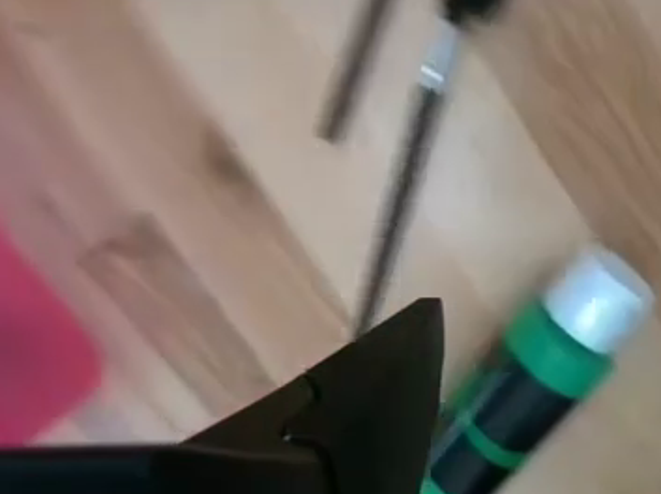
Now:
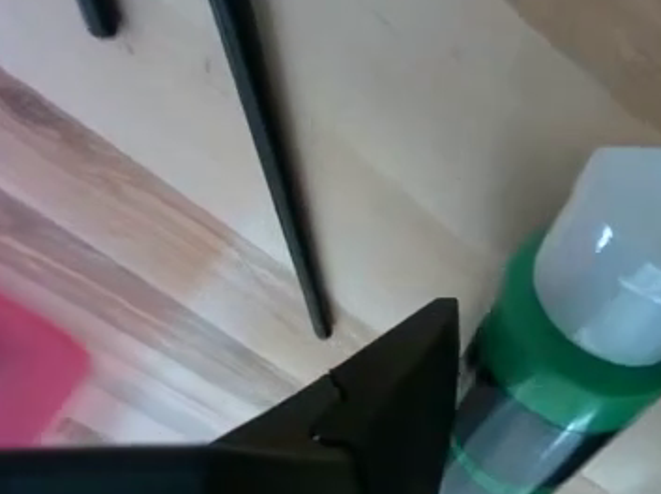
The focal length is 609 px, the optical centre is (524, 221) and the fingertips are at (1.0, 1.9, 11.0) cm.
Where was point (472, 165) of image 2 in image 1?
[501, 252]
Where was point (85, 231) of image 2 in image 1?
[202, 265]
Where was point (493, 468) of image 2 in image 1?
[490, 432]
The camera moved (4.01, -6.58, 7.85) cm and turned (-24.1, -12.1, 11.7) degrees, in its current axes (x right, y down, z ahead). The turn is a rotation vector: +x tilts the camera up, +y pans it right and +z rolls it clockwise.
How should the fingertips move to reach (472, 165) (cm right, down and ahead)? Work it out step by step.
Match in image 1: (501, 252)
Lens distortion: small
Without the rotation = (501, 252) rotated by (24.1, 12.1, -11.7) degrees = (614, -25)
Parallax in y = -25 - 165 = -190 px
Pixels from centre = -25 - 221 = -246 px
Depth = (focal length * move down - pixels from centre * move ahead) / parallax = (609 * (-6.58) - (-246) * 7.85) / (-190) = (-4007.22 - (-1931.1)) / (-190) = -2076.12 / (-190) = 10.9 cm
Right of the camera = (x - centre x) * depth / focal length = (472 - 524) * 10.9 / 609 = -0.9 cm
Down from the camera = (y - centre y) * depth / focal length = (165 - 221) * 10.9 / 609 = -1.0 cm
Offset = (right, down, depth) - fingertips = (-0.9, -1.0, 10.9) - (1.0, 1.9, 11.0) = (-1.9, -2.9, -0.1) cm
Between the fingers? no
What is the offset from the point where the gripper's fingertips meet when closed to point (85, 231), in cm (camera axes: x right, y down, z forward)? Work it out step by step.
Match in image 1: (202, 265)
Lens distortion: small
Without the rotation = (202, 265) rotated by (24.1, 12.1, -11.7) degrees = (333, 59)
Parallax in x = 333 - 85 = 248 px
Pixels from centre = 333 - 524 = -191 px
Depth = (focal length * move right - pixels from centre * move ahead) / parallax = (609 * 4.01 - (-191) * 7.85) / 248 = (2442.09 - (-1499.35)) / 248 = 3941.44 / 248 = 15.9 cm
Right of the camera = (x - centre x) * depth / focal length = (85 - 524) * 15.9 / 609 = -11.5 cm
Down from the camera = (y - centre y) * depth / focal length = (231 - 221) * 15.9 / 609 = 0.3 cm
Offset = (right, down, depth) - fingertips = (-11.5, 0.3, 15.9) - (1.0, 1.9, 11.0) = (-12.5, -1.6, 4.9) cm
Between the fingers? no
